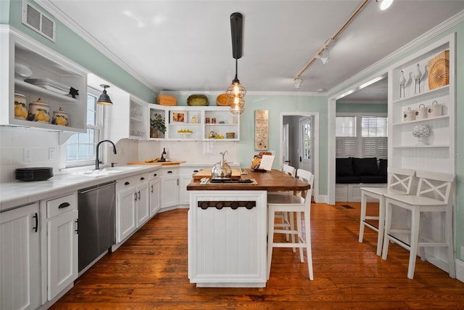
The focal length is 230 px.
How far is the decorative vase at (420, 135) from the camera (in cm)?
268.2
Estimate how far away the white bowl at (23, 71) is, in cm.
187.7
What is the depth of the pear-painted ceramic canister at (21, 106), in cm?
182.6
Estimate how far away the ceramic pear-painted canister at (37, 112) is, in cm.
198.8
